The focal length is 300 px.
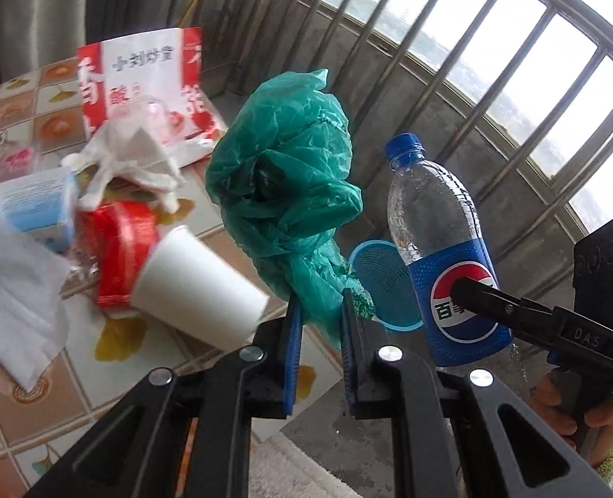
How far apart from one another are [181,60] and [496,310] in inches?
16.09

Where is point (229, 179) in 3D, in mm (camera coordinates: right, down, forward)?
(-27, -24, 98)

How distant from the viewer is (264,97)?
9.8 centimetres

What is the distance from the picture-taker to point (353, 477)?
1.887 feet

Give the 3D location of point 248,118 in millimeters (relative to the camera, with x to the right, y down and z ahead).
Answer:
(-21, -45, 94)

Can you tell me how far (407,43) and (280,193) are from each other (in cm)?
83.3

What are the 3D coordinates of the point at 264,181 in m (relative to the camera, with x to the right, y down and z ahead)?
(-0.014, -0.023, 0.097)

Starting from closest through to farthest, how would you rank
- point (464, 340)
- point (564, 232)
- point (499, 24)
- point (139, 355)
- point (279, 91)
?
1. point (279, 91)
2. point (464, 340)
3. point (139, 355)
4. point (499, 24)
5. point (564, 232)

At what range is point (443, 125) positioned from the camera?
779mm

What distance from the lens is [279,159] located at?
0.093 m

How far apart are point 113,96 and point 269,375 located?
33.5cm

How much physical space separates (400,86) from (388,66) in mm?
134

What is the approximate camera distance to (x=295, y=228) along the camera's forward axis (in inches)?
4.12

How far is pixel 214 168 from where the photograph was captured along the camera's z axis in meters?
0.097

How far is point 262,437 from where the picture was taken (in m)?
0.186

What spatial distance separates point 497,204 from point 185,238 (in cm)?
84.5

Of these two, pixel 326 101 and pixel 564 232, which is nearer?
pixel 326 101

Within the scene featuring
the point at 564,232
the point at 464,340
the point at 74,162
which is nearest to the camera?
the point at 464,340

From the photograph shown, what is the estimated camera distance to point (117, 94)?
0.816 ft

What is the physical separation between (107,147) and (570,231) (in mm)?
998

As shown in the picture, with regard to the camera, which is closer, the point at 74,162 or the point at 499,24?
the point at 74,162

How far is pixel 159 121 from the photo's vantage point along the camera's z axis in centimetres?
23.0
